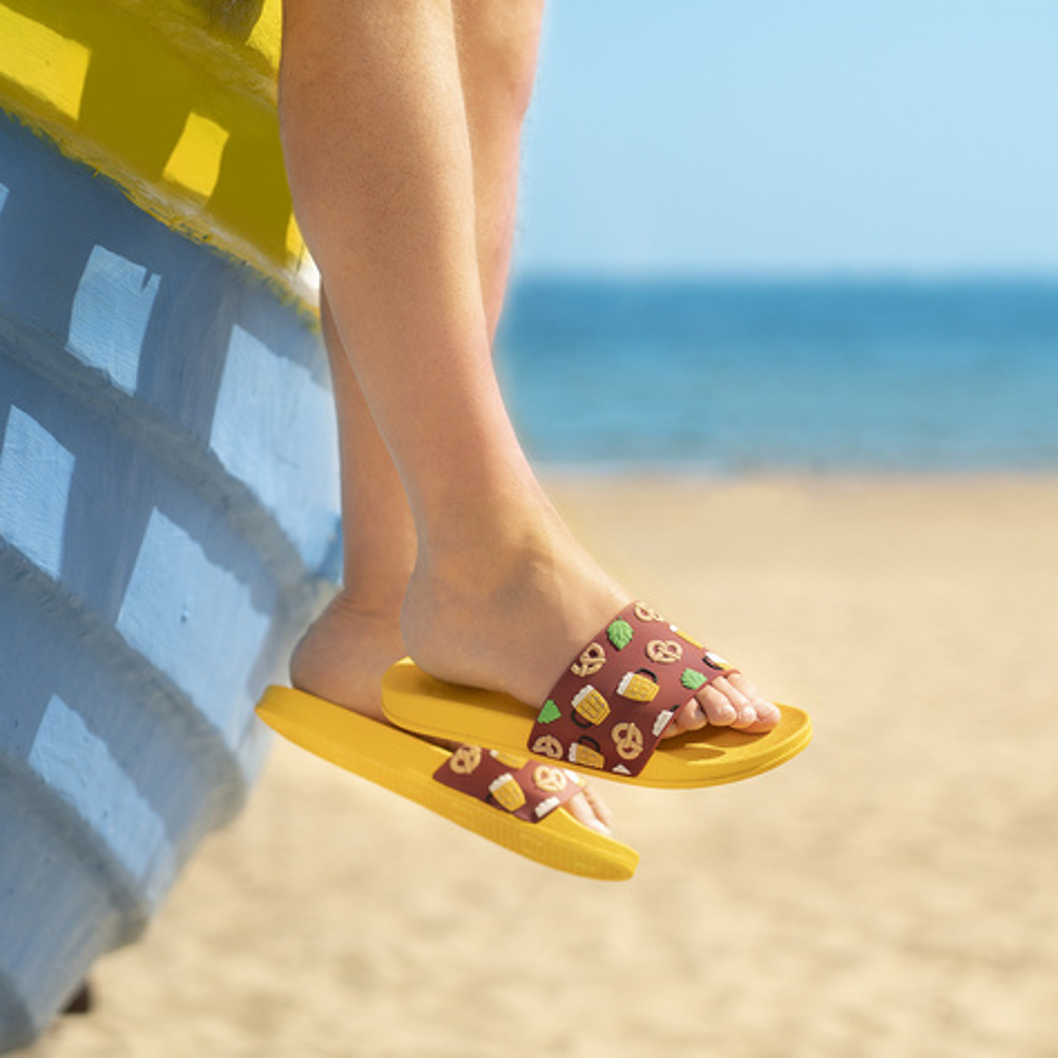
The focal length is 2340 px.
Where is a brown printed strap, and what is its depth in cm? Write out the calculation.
Location: (623, 693)
Opposite edges: (552, 757), (688, 637)
Apparent size = √((688 − 552)² + (757 − 637)²) = 181 px
Actual size ≈ 10.8 cm
Distance from the camera = focal length × actual size ÷ apparent size = 2340 × 10.8 ÷ 181 = 139.6 cm
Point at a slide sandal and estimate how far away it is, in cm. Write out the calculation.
Location: (606, 710)
Opposite edges: (382, 697), (811, 724)
Apparent size = √((811 − 382)² + (724 − 697)²) = 430 px
Actual size ≈ 25.5 cm
Distance from the camera = focal length × actual size ÷ apparent size = 2340 × 25.5 ÷ 430 = 138.8 cm
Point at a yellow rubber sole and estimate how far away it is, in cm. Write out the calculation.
Location: (516, 726)
Opposite edges: (382, 704), (797, 753)
Apparent size = √((797 − 382)² + (753 − 704)²) = 418 px
Actual size ≈ 25.0 cm
Distance from the camera = focal length × actual size ÷ apparent size = 2340 × 25.0 ÷ 418 = 140.0 cm
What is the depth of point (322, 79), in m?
1.358
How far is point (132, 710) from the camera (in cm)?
162.7
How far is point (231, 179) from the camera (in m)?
1.543
